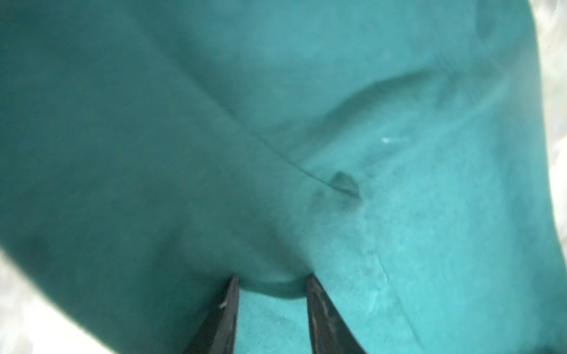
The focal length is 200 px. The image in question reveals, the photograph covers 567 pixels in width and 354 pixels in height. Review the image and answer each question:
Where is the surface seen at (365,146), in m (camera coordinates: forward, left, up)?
(0.089, -0.041, 0.011)

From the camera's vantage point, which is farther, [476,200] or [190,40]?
[476,200]

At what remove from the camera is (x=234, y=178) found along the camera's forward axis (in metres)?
0.085

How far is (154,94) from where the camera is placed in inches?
2.88

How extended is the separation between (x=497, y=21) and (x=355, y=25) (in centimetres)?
7.2

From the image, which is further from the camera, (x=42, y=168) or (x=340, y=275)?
(x=340, y=275)

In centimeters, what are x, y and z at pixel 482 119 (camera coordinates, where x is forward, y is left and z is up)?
(9.8, -10.3, 2.4)

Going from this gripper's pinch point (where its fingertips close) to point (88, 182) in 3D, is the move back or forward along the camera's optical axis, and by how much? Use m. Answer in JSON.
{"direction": "back", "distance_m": 0.020}

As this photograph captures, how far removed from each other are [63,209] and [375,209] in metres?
0.130

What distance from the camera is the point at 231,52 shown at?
0.074 m

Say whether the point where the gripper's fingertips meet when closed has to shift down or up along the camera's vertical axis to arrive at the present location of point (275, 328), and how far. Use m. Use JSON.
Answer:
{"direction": "down", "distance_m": 0.023}

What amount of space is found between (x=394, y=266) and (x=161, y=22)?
144mm

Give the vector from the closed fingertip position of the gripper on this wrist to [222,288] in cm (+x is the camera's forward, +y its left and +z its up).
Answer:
(-0.3, 2.3, 0.1)

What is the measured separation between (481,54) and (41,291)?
0.209 meters

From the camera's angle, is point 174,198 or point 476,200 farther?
point 476,200

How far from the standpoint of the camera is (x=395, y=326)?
0.110 metres

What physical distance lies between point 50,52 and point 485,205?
20.2 centimetres

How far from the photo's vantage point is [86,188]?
7.4 cm

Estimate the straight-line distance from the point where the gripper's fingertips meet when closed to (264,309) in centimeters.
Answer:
1.3

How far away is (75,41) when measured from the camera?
0.066m

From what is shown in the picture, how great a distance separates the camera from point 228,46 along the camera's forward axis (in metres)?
0.074

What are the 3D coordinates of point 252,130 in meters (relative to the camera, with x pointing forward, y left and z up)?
(0.082, 0.009, 0.016)

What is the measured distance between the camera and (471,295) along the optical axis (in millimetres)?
120

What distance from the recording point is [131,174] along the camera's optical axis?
0.253 ft

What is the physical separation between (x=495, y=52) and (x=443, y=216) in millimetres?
77
